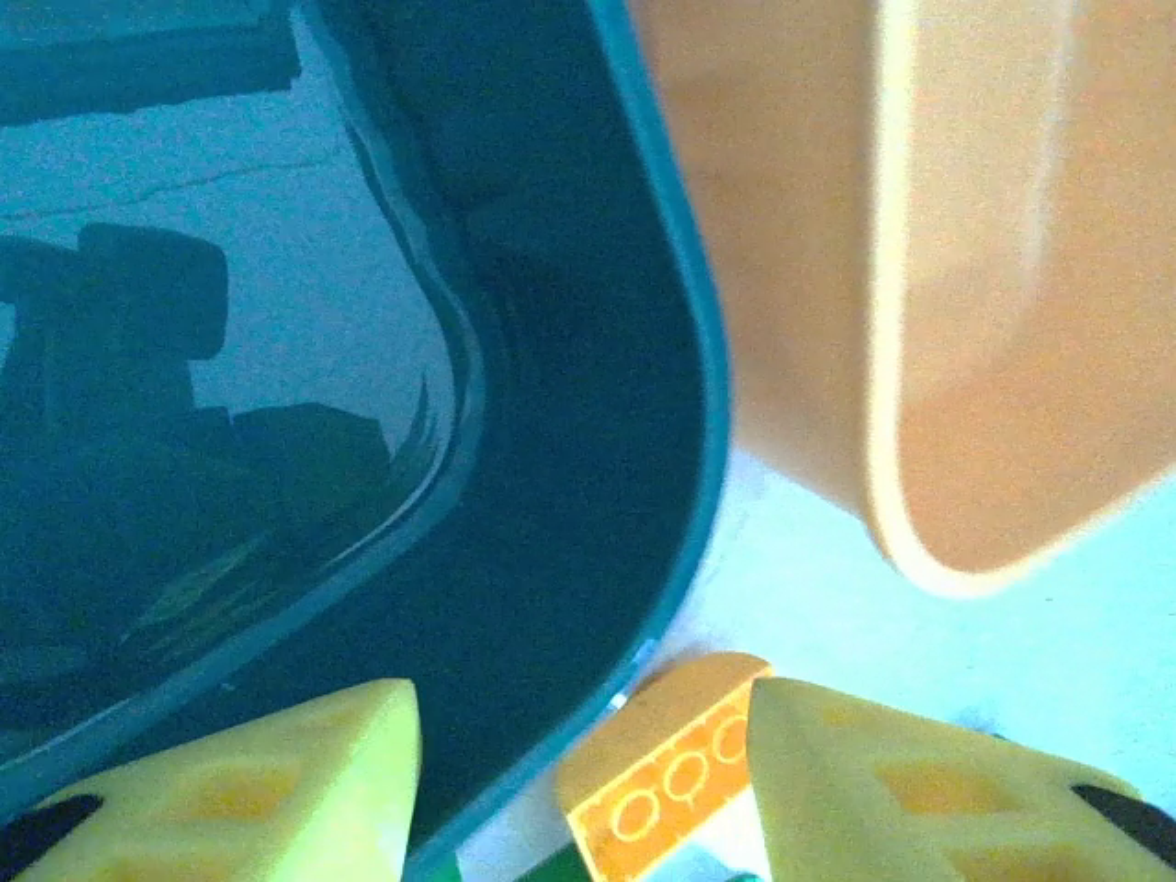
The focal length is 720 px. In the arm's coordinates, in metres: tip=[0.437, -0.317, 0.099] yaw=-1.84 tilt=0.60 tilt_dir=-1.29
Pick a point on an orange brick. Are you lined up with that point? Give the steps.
Orange brick: at (671, 792)
Spot straight below the gripper: (537, 675)
Offset right in the image ≈ 0.057 m
Offset up in the image ≈ -0.062 m
Image right, in the arm's axes = (cos(yaw), sin(yaw)) = (cos(-1.84), sin(-1.84)) = (-0.266, -0.964)
Image up, in the arm's axes = (-sin(yaw), cos(yaw)) = (0.964, -0.266)
Move = offset right × image right + offset up × image up = 0.057 × (-0.266, -0.964) + (-0.062) × (0.964, -0.266) = (-0.075, -0.038) m
Goal = tip + move = (0.437, -0.317) + (-0.075, -0.038) = (0.362, -0.355) m
Length of the move = √((-0.075)² + (-0.038)²) = 0.084 m
Lined up (within 0.02 m)? 0.084 ≥ 0.02, so no
